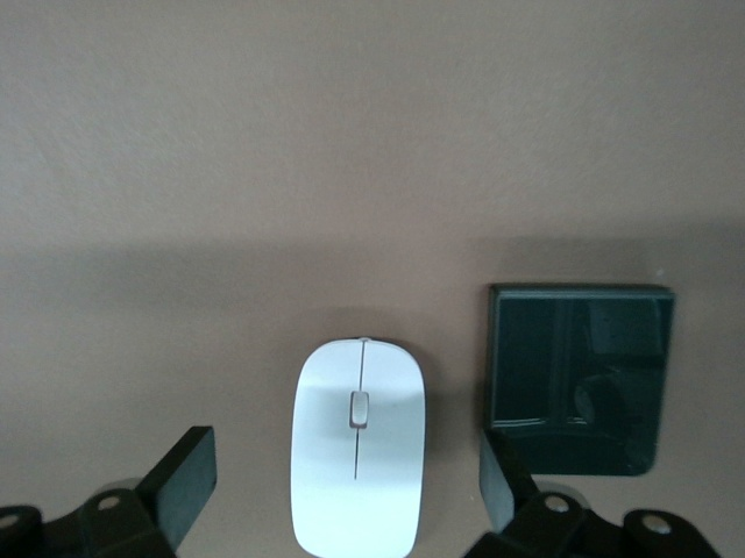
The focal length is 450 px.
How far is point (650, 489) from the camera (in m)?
0.21
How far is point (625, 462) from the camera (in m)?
0.20
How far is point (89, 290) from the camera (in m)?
0.21
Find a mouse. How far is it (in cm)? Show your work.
Position in the image: (357, 413)
Edges: (291, 446), (423, 449)
Apparent size = sqrt((423 - 291)^2 + (449 - 446)^2) = 132 px
Physical size ≈ 5.6 cm
Distance = focal length * physical size / apparent size = 450 * 5.6 / 132 = 19.1 cm
